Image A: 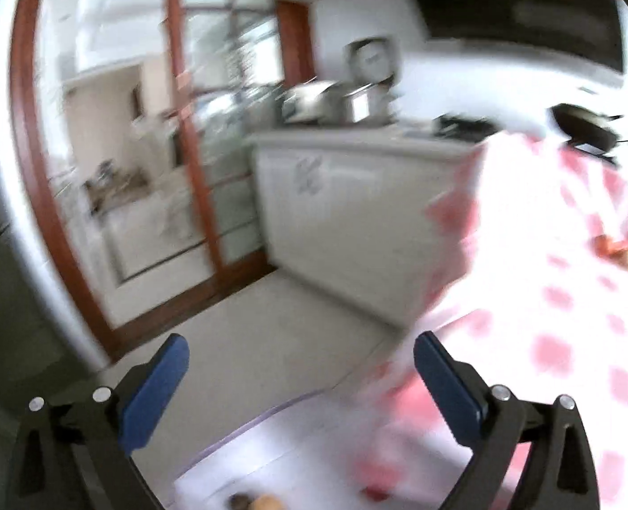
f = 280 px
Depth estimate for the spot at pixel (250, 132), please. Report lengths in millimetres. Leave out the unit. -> 1387
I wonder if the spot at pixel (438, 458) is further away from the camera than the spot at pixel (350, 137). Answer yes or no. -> no
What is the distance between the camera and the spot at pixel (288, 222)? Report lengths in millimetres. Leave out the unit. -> 1267
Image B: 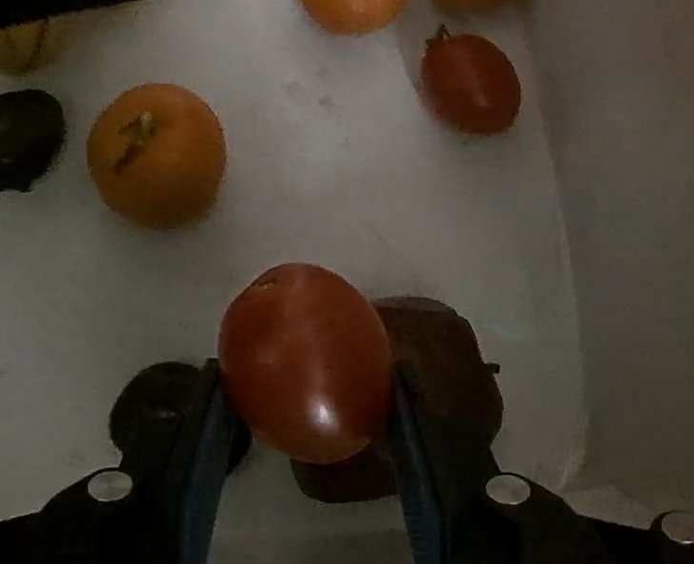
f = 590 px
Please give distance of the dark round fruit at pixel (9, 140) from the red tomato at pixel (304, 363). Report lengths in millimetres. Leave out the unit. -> 133
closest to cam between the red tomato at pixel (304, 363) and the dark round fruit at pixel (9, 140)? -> red tomato
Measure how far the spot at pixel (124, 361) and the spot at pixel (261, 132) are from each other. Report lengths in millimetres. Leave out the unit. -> 91
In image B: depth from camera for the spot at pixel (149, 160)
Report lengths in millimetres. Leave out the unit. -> 164
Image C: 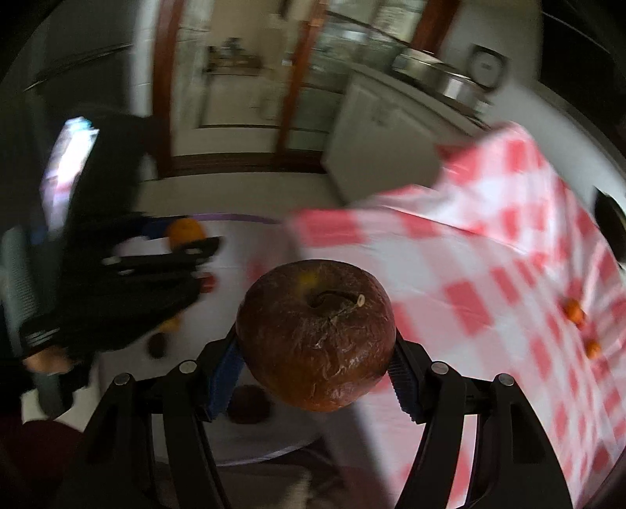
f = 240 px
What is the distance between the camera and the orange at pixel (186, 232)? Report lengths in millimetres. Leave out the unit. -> 178
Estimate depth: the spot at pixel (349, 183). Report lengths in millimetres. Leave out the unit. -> 1236
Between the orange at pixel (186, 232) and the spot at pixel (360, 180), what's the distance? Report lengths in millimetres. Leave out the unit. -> 1082
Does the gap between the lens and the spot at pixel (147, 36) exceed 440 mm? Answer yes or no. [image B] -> no
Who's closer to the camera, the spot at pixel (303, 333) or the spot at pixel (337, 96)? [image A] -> spot at pixel (337, 96)
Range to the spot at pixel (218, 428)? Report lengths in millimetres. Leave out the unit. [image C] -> 242
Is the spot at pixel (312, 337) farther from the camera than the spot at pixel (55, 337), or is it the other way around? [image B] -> spot at pixel (55, 337)
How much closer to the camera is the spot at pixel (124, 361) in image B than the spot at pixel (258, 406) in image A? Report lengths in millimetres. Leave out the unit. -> 672
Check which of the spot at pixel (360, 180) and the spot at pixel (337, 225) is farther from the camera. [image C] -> spot at pixel (360, 180)
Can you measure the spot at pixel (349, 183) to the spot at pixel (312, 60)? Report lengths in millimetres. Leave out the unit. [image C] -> 779
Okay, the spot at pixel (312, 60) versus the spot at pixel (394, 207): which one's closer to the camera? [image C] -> spot at pixel (394, 207)
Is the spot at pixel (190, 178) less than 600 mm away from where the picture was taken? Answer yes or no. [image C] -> no
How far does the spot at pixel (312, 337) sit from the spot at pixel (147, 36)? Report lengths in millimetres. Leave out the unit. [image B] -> 149
